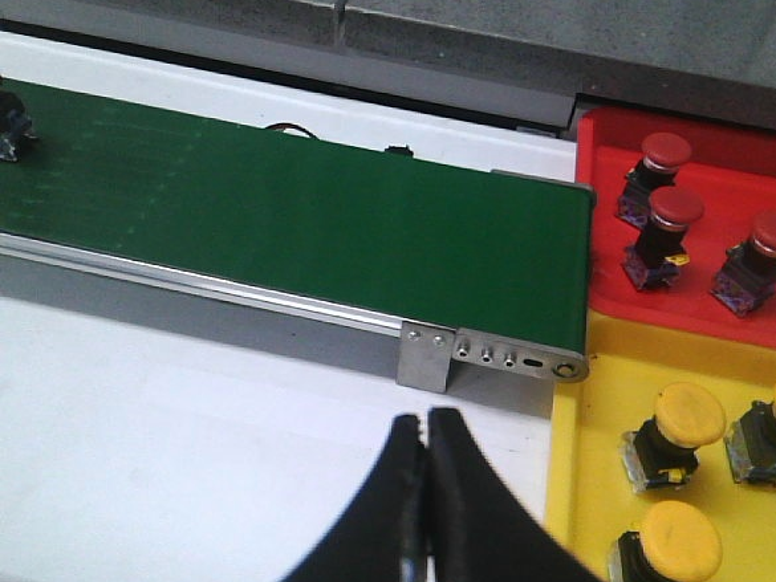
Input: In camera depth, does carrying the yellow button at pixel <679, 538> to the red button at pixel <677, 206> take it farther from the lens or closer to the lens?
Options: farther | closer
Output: farther
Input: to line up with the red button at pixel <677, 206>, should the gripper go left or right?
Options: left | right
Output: right
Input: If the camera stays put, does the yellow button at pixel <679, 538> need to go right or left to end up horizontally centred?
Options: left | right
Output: left
